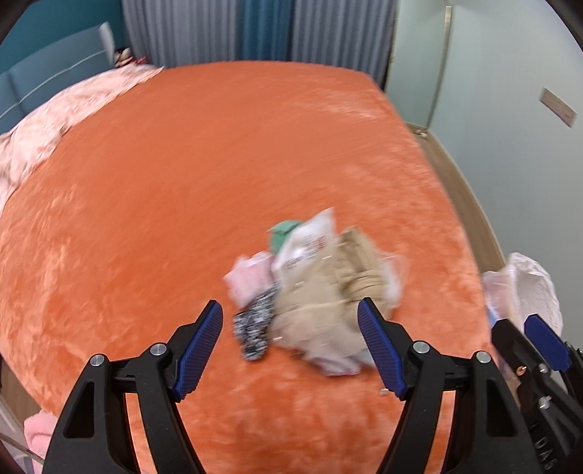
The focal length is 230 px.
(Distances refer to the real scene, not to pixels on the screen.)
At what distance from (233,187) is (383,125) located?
50.8 cm

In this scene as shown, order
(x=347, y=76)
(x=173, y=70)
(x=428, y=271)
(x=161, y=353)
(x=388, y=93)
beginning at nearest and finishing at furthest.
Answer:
1. (x=161, y=353)
2. (x=428, y=271)
3. (x=347, y=76)
4. (x=173, y=70)
5. (x=388, y=93)

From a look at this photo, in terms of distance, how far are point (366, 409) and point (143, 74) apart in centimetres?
191.6

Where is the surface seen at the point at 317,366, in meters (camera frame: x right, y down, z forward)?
(0.029, 0.141, 0.227)

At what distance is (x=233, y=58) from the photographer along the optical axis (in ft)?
4.84

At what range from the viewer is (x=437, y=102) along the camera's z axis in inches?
59.63

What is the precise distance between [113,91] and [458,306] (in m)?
1.74

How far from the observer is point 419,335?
9.80 inches

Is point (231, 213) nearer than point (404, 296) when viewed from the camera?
No

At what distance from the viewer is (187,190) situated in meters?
0.39

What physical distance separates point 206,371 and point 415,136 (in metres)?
2.19

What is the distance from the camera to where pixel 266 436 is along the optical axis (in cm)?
17.3

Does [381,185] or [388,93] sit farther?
[388,93]

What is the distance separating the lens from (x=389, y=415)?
0.614ft

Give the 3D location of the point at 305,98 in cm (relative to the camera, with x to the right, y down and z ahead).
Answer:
(5.1, -47.6, 70.1)

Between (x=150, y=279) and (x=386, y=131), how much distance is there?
26.68 inches

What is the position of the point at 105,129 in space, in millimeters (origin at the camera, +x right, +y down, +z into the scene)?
(-689, -405, 592)

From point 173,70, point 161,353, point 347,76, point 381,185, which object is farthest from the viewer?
point 173,70

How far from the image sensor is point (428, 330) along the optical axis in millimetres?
252

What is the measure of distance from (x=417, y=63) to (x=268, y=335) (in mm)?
2219

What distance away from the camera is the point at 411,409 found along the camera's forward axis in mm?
45

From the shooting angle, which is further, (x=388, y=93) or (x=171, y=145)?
(x=388, y=93)

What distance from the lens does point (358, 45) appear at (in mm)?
1319
